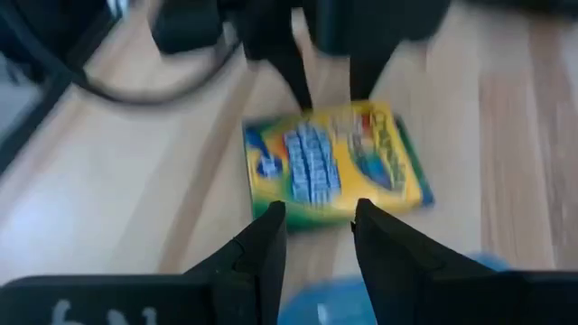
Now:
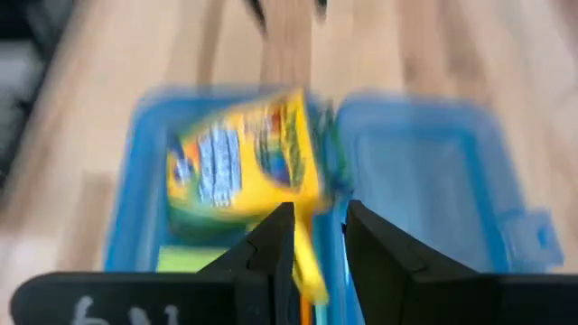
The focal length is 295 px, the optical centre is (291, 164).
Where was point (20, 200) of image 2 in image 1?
out of view
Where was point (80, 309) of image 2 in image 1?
on the gripper
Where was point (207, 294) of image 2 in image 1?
on the gripper
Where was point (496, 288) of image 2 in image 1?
on the gripper
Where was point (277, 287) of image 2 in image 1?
on the gripper
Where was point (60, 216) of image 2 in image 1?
out of view
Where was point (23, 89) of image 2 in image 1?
out of view
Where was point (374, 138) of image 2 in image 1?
out of view
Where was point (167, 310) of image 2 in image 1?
on the gripper
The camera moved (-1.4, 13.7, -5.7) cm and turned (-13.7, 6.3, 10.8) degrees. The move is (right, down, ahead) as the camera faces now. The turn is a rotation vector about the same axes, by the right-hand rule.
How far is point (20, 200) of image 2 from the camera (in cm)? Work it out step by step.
In image 1: out of view, so can't triangulate
Depth ≈ 19.8 cm
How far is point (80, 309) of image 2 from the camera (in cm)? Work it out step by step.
In image 1: it moves with the camera, so can't triangulate
Depth ≈ 3.6 cm
